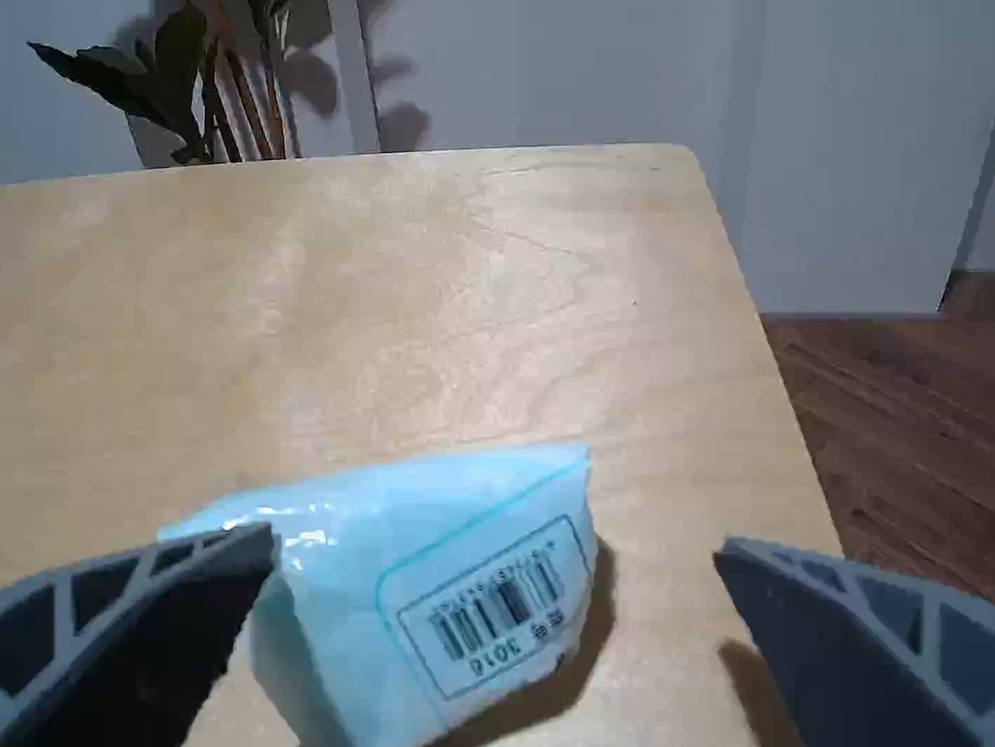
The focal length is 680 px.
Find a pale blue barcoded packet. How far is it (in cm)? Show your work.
Location: (426, 590)
Edges: (252, 664), (589, 460)
Span in pixels = √((589 - 252)² + (664 - 460)²) = 394 px
Physical span ≈ 7.5 cm
Distance = focal length × physical span / span in pixels = 680 × 7.5 / 394 = 12.9 cm
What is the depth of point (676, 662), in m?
0.14
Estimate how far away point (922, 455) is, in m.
1.14
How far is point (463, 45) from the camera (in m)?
1.43
